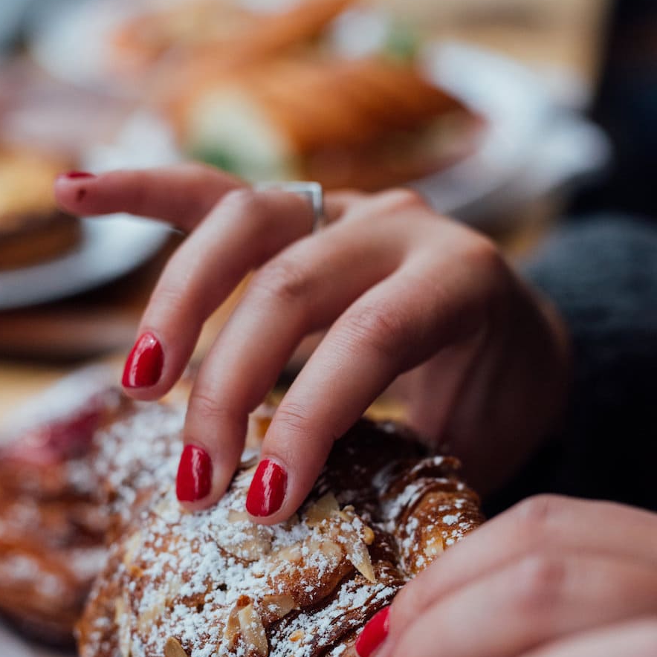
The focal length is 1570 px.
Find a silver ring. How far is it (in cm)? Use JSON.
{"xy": [306, 193], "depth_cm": 42.6}
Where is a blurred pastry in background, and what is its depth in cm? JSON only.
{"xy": [297, 88], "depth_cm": 81.0}
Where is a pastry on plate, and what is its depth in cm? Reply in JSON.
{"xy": [283, 620], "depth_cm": 35.1}
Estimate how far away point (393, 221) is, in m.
0.42
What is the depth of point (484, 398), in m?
0.46
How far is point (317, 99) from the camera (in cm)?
79.8
